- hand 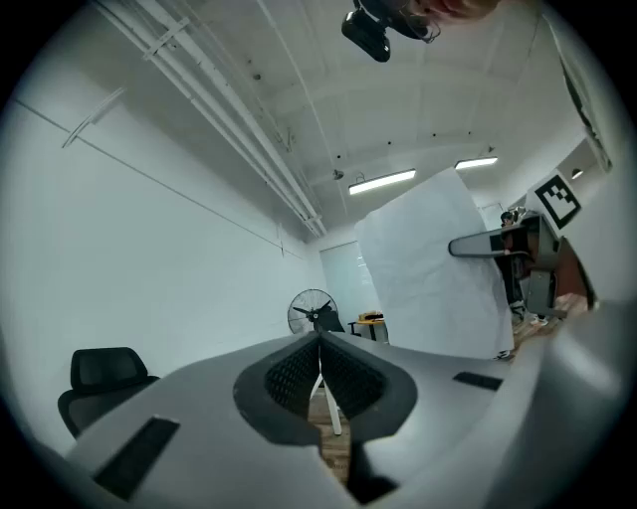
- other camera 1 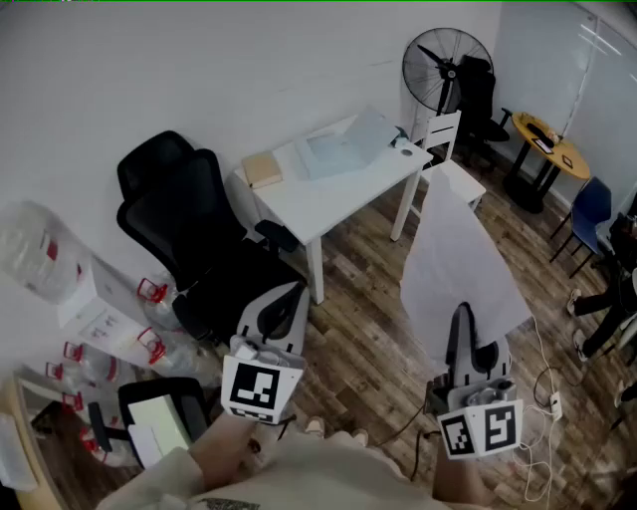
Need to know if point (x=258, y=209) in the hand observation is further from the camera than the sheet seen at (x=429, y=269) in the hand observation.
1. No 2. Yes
2
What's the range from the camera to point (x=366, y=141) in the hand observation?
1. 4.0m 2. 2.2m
2
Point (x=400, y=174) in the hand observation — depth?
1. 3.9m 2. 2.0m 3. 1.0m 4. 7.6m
2
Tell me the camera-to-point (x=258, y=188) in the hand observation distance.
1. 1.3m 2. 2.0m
2
